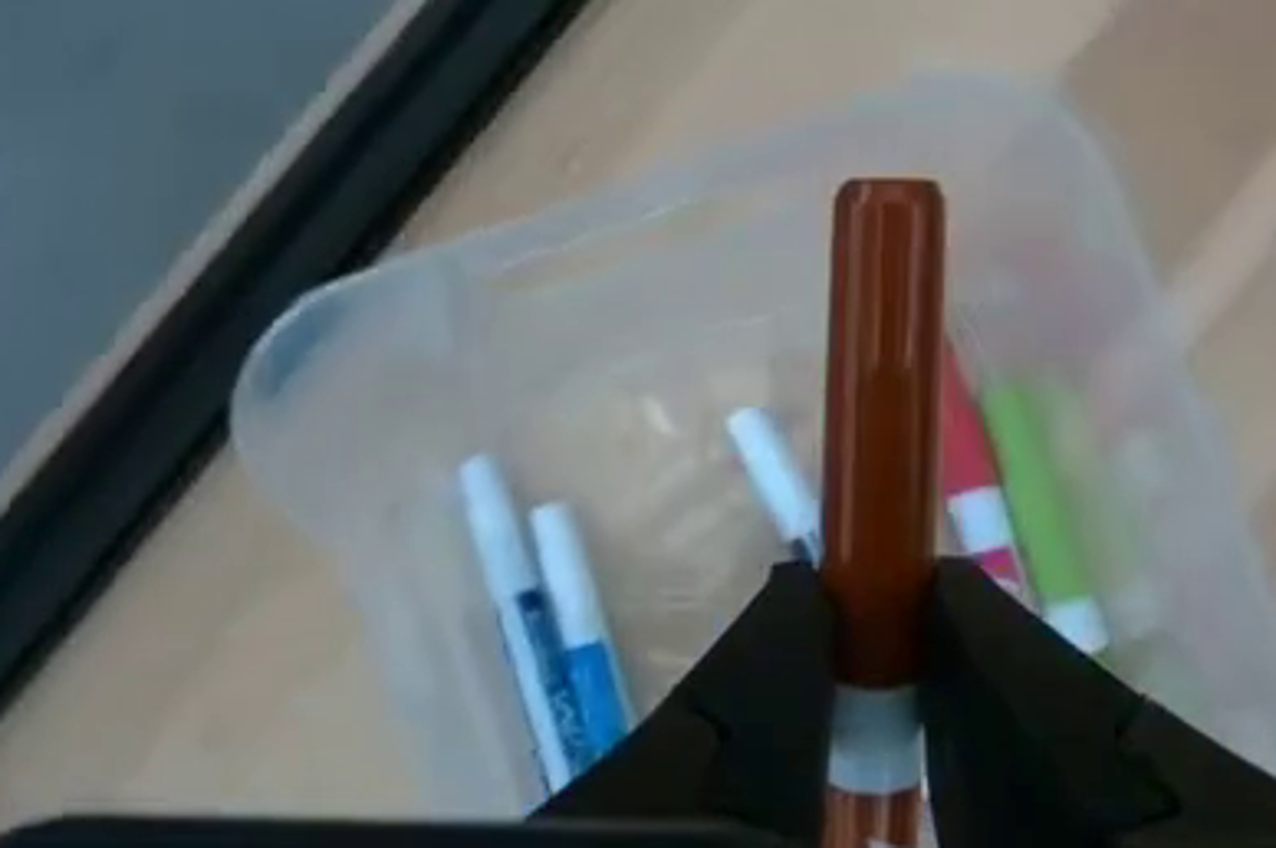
Q1. If the camera pans steadily, which direction, left or right, makes the brown cap at pixel [873, 474] drop out of view soonest?
A1. left

Q2. If the brown cap at pixel [873, 474] slid sideways at a constant speed, which way, right or left, would get it out of the photo later?
A2. left

Q3. If the white cap at pixel [771, 468] and the brown cap at pixel [873, 474] were slid sideways until both sat on one line of sight from the camera, which would block the view of the other, the white cap at pixel [771, 468] or the brown cap at pixel [873, 474]?
A3. the brown cap

